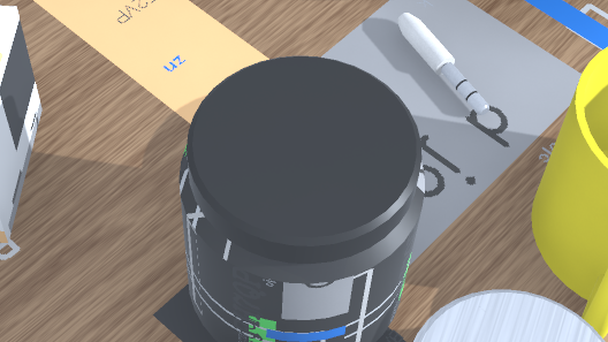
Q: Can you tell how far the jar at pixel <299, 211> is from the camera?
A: 35.5cm.
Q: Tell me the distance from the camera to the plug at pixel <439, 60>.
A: 50.5cm.
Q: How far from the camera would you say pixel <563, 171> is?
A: 42.2cm.
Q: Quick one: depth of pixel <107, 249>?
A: 45.3cm.
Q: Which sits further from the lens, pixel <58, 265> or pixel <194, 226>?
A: Pixel <58, 265>.
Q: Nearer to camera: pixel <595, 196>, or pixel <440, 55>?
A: Pixel <595, 196>.
